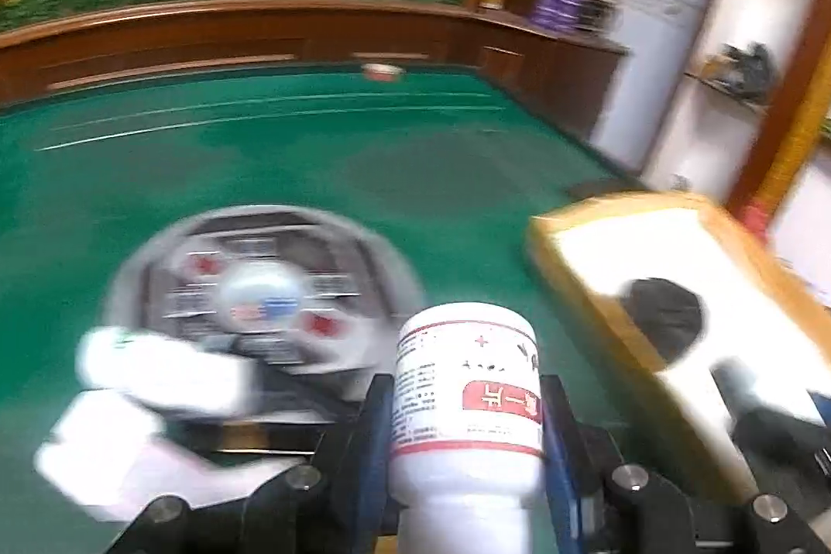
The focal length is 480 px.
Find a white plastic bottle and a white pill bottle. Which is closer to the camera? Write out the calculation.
White plastic bottle: pixel (159, 370), depth ≈ 18.1 cm
White pill bottle: pixel (468, 426), depth ≈ 7.7 cm
Compare the depths: 7.7 < 18.1
Closer to the camera: white pill bottle
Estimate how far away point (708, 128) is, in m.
1.374
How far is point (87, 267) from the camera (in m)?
0.245
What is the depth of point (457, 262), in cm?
34.4
